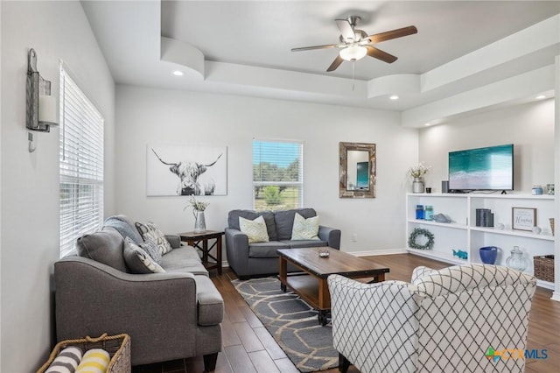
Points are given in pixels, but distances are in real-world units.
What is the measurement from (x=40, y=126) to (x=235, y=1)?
6.89 feet

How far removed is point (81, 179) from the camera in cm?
284

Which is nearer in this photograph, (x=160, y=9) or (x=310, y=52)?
(x=160, y=9)

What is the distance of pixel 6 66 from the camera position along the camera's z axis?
142 cm

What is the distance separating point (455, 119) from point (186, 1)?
4.57m

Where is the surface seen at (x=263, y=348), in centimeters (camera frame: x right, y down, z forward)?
(-12, 122, 252)

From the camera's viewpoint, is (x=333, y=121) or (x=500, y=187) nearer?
(x=500, y=187)

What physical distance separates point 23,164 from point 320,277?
221 centimetres

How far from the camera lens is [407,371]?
1.63 meters

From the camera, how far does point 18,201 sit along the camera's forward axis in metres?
1.52

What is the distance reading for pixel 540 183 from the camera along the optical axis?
14.3 feet

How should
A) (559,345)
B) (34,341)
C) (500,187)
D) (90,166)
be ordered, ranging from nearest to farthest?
(34,341) → (559,345) → (90,166) → (500,187)

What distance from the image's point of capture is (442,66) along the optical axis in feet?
15.0

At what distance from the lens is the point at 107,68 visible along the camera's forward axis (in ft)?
12.8

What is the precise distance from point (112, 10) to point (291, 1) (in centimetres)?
152

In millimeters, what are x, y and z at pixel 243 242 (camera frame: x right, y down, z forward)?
(-469, 717, 4312)

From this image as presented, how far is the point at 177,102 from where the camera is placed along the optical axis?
4.93 metres

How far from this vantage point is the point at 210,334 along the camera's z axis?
2197 mm

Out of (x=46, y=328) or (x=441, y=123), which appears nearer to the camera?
(x=46, y=328)

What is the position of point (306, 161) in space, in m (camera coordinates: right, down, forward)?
(0.45, -0.42, 5.62)

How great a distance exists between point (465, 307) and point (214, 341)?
59.5 inches

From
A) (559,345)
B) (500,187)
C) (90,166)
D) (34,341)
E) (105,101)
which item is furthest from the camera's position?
(500,187)

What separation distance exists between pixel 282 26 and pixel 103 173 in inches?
99.0
